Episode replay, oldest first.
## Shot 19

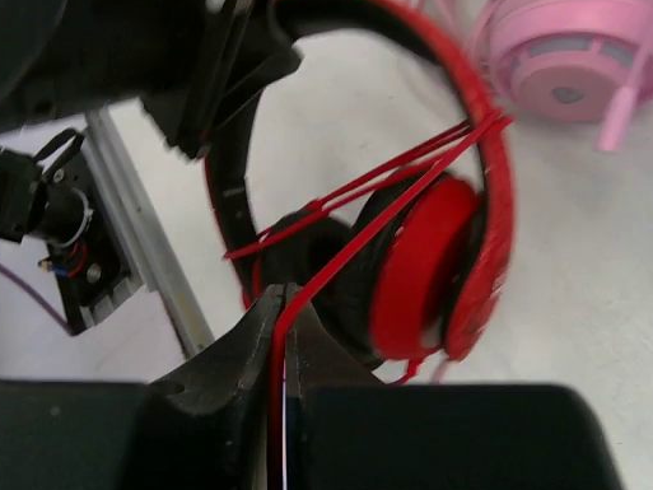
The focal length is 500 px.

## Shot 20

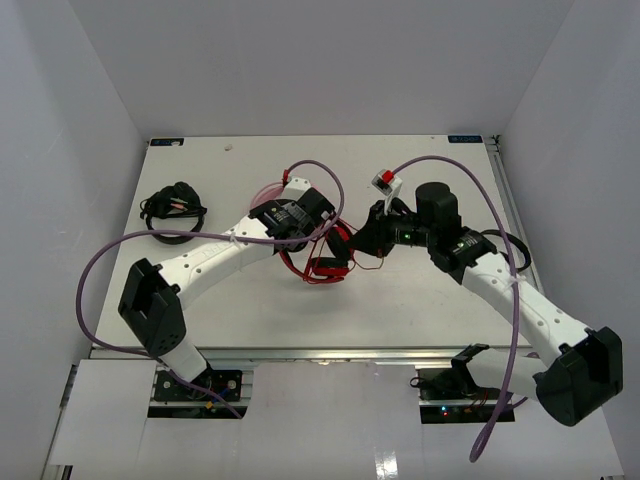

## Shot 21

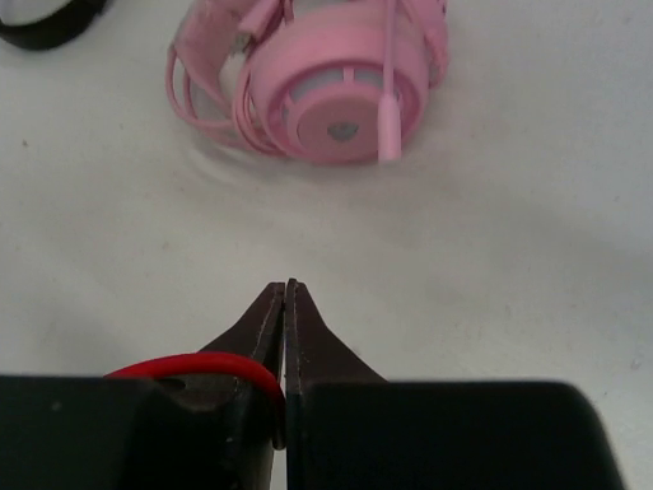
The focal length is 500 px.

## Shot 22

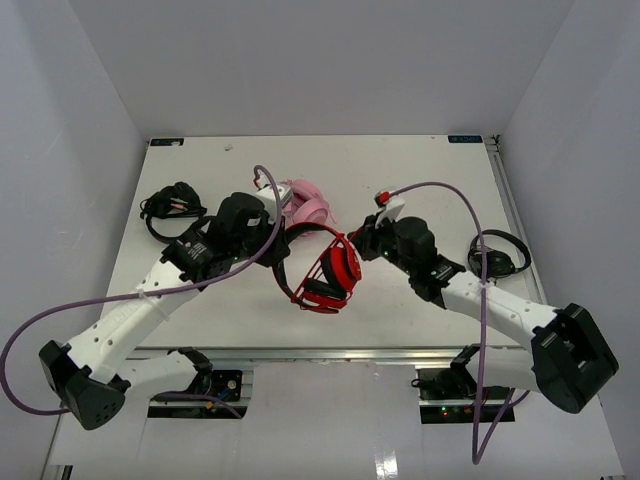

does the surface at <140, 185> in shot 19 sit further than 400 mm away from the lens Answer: yes
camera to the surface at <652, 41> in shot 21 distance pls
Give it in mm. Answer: 314 mm
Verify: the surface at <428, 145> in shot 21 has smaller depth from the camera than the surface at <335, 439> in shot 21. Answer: no
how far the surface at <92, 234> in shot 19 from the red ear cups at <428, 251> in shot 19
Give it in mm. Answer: 445 mm
